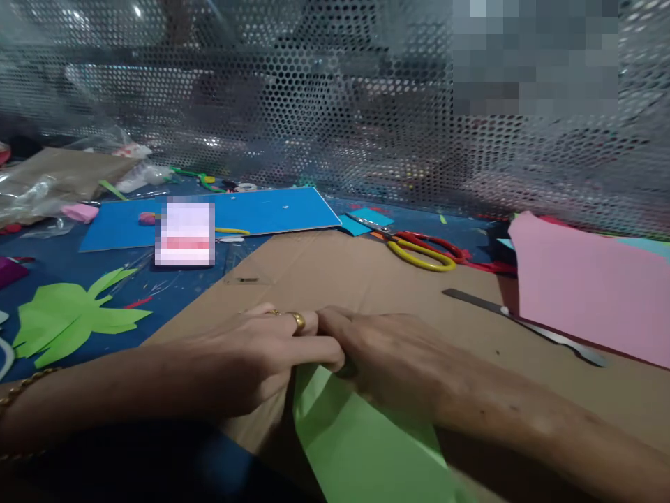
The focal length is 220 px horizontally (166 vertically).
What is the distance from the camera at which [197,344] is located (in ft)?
0.407

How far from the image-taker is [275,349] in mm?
129

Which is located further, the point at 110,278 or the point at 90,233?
the point at 90,233

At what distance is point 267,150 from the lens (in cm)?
50.3

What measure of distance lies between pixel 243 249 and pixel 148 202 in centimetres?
23.5

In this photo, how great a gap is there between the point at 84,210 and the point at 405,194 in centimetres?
60.2

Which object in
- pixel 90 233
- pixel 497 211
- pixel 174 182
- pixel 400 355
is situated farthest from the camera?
pixel 497 211

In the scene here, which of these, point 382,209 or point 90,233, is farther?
point 382,209

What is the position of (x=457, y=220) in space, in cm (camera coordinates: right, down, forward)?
(23.6, -8.3, 53.0)

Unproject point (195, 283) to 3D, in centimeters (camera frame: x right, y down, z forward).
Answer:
(-17.1, 5.3, 23.5)

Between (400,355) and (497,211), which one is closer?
(400,355)

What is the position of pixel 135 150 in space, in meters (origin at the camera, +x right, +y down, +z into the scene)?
(-0.431, -0.299, 0.381)

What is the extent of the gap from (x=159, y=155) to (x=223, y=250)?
48.3cm

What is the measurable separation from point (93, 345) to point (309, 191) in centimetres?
43.7

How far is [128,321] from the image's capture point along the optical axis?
17.4 cm

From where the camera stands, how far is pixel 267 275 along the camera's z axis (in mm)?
269

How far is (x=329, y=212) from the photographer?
40.3 cm

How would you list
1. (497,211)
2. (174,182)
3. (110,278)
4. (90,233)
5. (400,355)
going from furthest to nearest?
(497,211) → (174,182) → (90,233) → (110,278) → (400,355)

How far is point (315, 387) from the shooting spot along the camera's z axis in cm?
16.3

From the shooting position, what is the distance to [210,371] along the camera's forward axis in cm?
11.1

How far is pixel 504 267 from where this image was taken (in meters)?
0.413

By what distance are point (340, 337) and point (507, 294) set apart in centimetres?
27.9

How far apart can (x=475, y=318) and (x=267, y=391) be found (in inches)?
10.07
